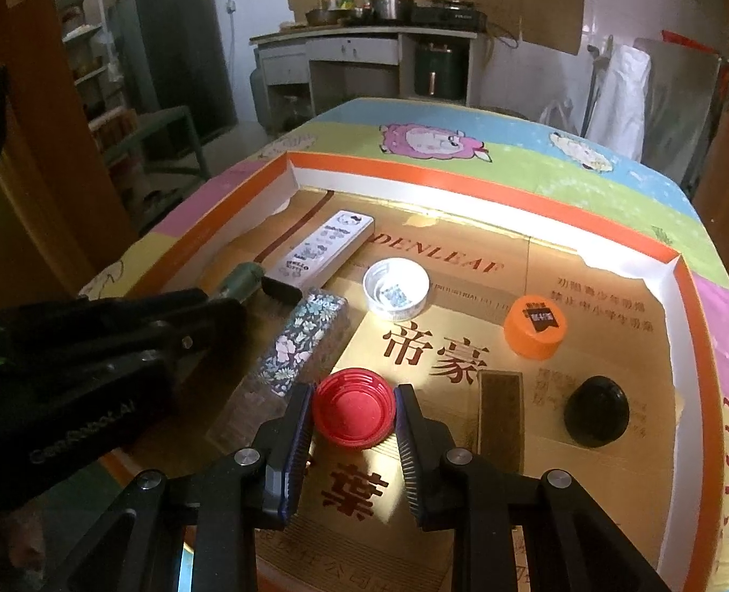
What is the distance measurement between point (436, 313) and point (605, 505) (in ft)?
0.398

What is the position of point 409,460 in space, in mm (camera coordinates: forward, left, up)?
(83, -13, -45)

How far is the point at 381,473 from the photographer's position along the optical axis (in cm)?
11.1

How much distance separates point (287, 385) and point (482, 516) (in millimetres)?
82

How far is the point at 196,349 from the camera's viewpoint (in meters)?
0.113

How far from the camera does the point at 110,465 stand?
0.092 metres

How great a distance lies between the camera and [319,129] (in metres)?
0.360

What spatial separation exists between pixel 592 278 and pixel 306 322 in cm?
17.1

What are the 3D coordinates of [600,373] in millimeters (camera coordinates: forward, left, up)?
(127, -115, -36)

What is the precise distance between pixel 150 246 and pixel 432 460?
0.245 metres

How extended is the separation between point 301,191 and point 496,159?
7.49 inches

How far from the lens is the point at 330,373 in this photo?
138 millimetres

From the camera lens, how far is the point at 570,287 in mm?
166

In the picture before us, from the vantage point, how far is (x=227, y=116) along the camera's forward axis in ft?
7.637

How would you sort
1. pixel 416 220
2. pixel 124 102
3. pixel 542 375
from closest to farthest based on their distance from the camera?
pixel 542 375 < pixel 416 220 < pixel 124 102

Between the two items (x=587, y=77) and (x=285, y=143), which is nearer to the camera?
(x=285, y=143)

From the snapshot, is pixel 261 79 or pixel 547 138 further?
pixel 261 79

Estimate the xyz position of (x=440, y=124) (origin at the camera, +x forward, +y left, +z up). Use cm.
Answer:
(35.7, -9.3, 20.8)

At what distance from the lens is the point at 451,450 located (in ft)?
0.258

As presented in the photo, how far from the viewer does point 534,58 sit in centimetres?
124.9

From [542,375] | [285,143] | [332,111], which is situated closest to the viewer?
[542,375]

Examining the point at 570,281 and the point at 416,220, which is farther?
the point at 416,220

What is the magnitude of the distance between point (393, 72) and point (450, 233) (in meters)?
1.713
